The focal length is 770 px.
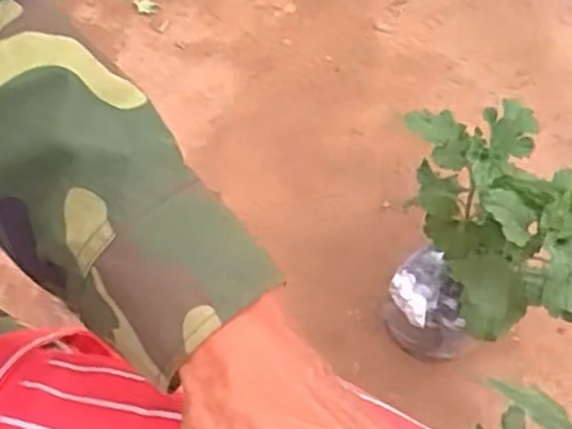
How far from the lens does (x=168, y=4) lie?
1.306 meters

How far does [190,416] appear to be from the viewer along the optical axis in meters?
0.306

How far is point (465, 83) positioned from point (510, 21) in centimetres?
18.0

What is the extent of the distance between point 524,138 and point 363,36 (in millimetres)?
607

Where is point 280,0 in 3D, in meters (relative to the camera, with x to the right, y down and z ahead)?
(-0.009, -0.371, 1.333)

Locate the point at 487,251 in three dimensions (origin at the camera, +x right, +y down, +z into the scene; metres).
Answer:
(0.209, 0.038, 0.791)

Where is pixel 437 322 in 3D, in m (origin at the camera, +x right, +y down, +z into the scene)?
(0.167, 0.119, 0.845)

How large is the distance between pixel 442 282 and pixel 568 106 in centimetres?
51.1

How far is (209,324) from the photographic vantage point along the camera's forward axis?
0.313 m

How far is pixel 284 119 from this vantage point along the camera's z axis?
1.167 m

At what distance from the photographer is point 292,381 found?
0.308 metres

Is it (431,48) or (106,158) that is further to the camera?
(431,48)

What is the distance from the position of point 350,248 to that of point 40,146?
2.353 ft

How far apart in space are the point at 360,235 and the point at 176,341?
72.9cm

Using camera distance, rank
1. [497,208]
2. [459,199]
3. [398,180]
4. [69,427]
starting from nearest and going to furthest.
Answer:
[69,427]
[497,208]
[459,199]
[398,180]

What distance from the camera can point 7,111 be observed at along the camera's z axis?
1.096ft

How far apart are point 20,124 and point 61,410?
0.541 ft

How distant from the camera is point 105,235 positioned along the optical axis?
326 millimetres

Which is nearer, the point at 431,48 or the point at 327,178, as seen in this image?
the point at 327,178

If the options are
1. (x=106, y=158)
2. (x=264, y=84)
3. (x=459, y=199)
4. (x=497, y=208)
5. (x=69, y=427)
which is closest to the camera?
(x=106, y=158)

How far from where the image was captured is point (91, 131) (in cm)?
33.9

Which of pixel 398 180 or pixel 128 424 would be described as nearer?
pixel 128 424

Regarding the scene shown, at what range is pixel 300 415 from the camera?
0.296 meters
